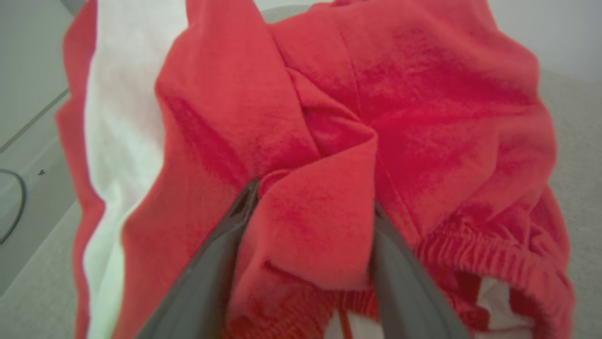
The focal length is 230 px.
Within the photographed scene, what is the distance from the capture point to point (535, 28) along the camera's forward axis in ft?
0.98
